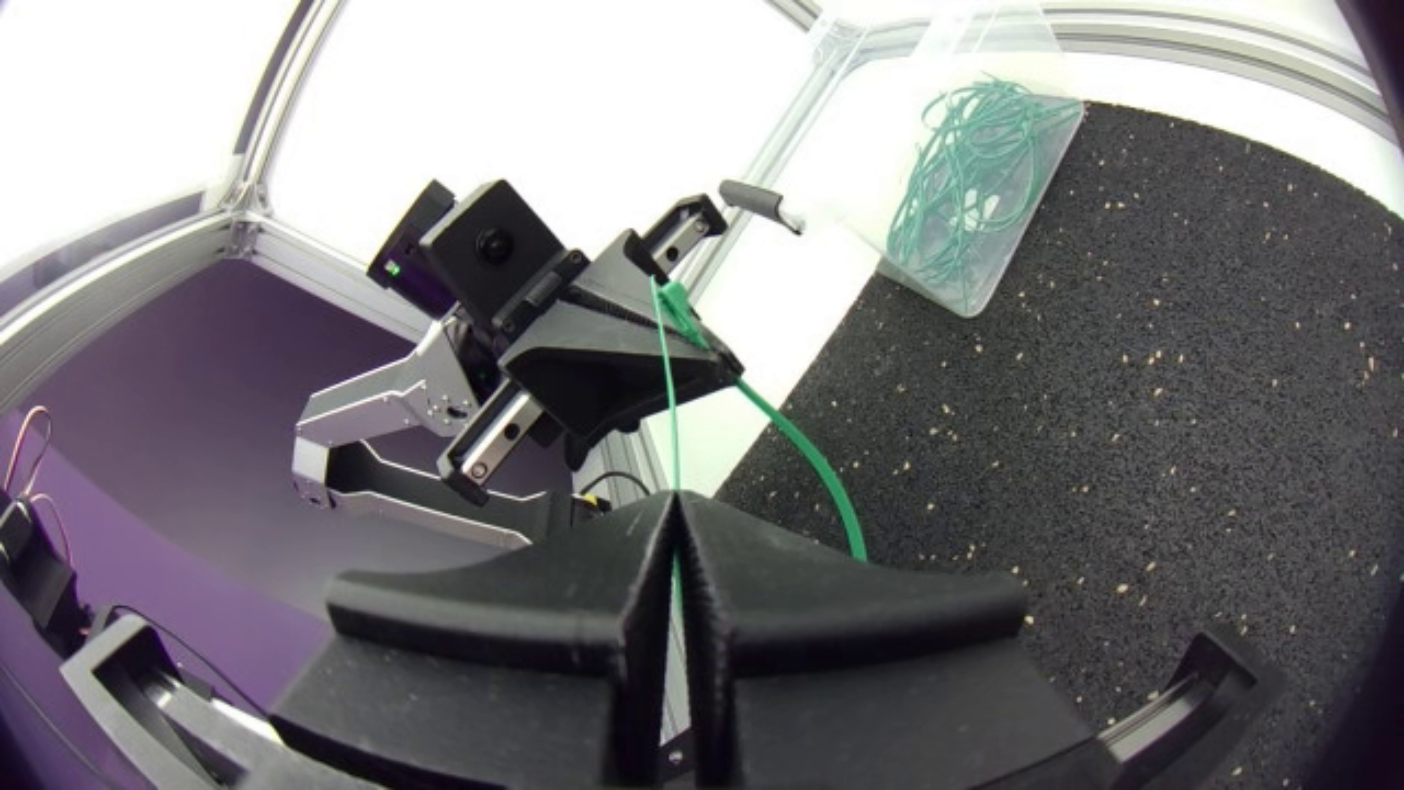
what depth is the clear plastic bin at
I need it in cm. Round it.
Around 24 cm
